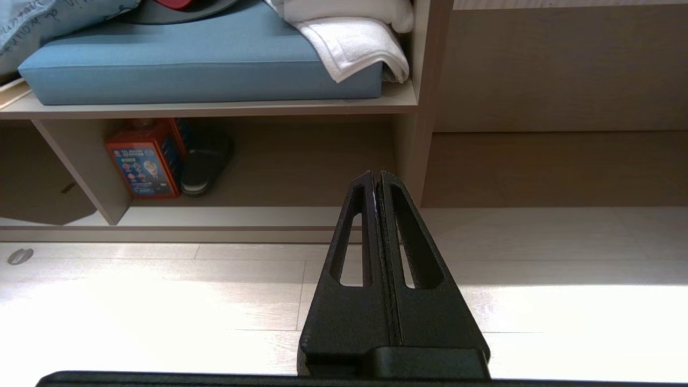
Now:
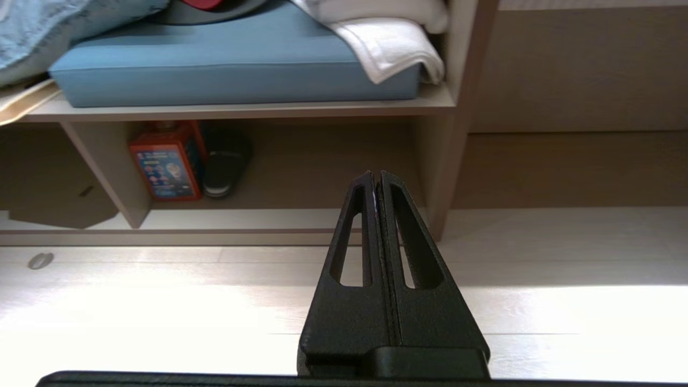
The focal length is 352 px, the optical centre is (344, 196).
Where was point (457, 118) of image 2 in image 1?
[420, 117]
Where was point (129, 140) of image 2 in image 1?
[106, 137]
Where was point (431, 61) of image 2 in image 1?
[393, 59]
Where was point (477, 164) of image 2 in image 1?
[457, 164]
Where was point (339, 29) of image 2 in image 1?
[304, 28]
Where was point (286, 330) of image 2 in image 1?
[255, 326]
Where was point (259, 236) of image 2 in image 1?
[235, 233]
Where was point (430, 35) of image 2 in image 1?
[397, 34]
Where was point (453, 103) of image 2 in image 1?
[416, 102]
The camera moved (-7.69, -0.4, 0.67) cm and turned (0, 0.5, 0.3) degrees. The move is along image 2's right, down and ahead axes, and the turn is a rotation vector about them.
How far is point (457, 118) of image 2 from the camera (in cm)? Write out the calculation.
Same point in image 1: (420, 117)
Lens distortion: small
Without the rotation = (420, 117) rotated by (0, -0.5, -0.3) degrees = (416, 117)
Shift in x = 416 - 457 = -41 px
Pixels from centre = 416 - 344 = 72 px
Depth = (focal length * move right - pixels from centre * move ahead) / shift = (352 * (-7.69) - 72 * 0.67) / (-41) = (-2706.88 - 48.24) / (-41) = -2755.12 / (-41) = 67.2 cm
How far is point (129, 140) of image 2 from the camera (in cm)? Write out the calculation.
Same point in image 1: (106, 137)
Lens distortion: small
Without the rotation = (106, 137) rotated by (0, -0.5, -0.3) degrees = (101, 138)
Shift in x = 101 - 129 = -28 px
Pixels from centre = 101 - 344 = -243 px
Depth = (focal length * move right - pixels from centre * move ahead) / shift = (352 * (-7.69) - (-243) * 0.67) / (-28) = (-2706.88 - (-162.81)) / (-28) = -2544.07 / (-28) = 90.9 cm
